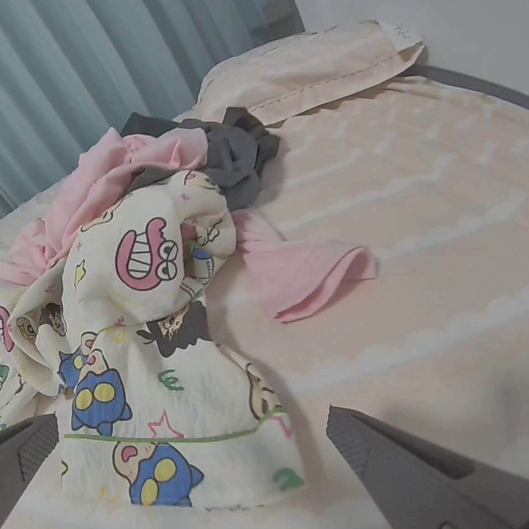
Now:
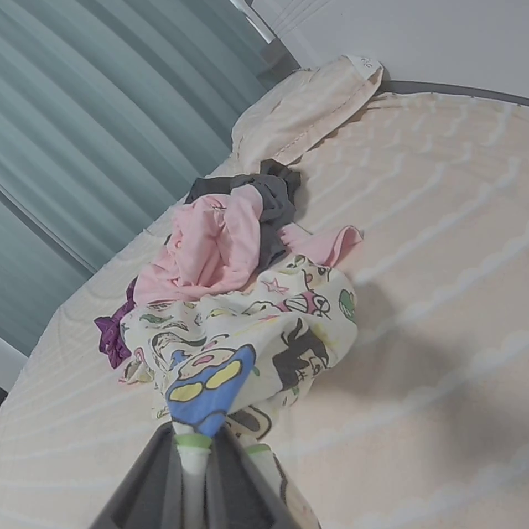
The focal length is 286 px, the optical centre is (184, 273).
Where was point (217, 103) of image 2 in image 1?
[196, 47]
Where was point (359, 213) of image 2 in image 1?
[368, 222]
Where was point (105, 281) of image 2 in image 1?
[13, 226]
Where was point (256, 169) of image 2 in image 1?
[218, 118]
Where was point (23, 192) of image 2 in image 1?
out of view
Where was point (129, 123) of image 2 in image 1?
[88, 44]
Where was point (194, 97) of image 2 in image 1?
[172, 33]
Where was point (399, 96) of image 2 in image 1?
[437, 84]
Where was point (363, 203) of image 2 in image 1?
[379, 211]
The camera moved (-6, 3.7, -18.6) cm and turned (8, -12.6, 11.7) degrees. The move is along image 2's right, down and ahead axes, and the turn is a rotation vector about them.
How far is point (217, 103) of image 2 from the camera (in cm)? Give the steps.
In image 1: (196, 47)
Lens distortion: too large to triangulate
Estimated depth: about 138.1 cm
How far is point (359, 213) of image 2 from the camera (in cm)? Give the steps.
In image 1: (368, 222)
Lens distortion: too large to triangulate
Estimated depth: about 36.3 cm
